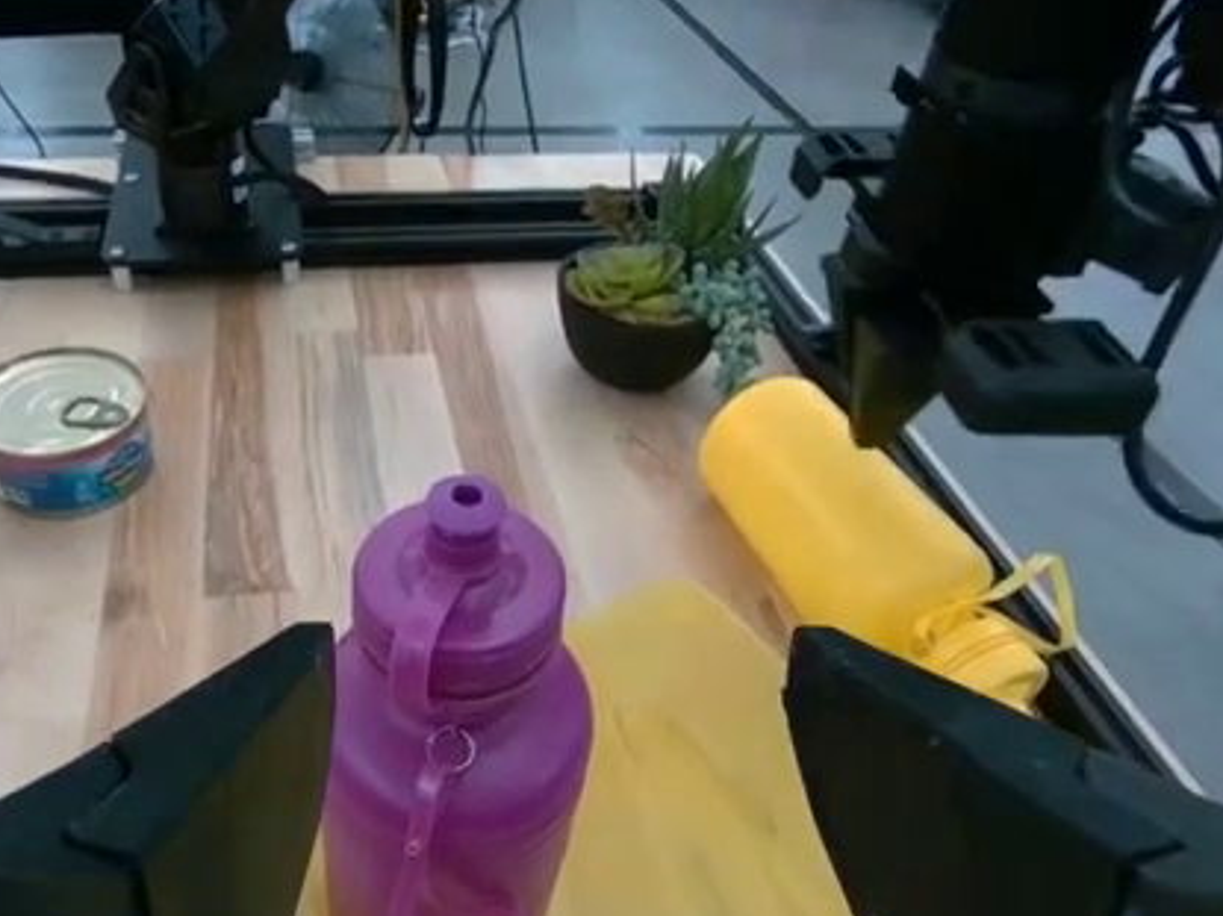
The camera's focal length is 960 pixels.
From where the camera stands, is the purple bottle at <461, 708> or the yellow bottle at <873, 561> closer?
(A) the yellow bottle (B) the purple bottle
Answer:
B
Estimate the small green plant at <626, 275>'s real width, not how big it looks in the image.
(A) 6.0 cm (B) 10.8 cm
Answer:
A
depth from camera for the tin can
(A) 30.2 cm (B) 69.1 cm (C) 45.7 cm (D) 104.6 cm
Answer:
C
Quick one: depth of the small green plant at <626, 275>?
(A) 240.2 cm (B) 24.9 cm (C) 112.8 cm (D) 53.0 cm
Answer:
D
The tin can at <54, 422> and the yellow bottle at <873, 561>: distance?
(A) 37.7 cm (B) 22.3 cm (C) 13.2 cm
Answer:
A
